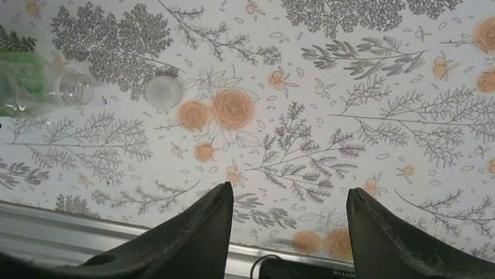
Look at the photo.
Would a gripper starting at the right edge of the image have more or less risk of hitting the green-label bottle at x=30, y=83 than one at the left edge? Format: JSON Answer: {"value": "less"}
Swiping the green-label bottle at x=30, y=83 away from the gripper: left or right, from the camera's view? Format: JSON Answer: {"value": "left"}
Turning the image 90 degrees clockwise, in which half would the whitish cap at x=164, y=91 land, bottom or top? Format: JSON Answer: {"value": "top"}
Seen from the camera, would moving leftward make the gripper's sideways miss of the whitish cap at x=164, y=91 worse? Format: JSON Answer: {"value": "no"}
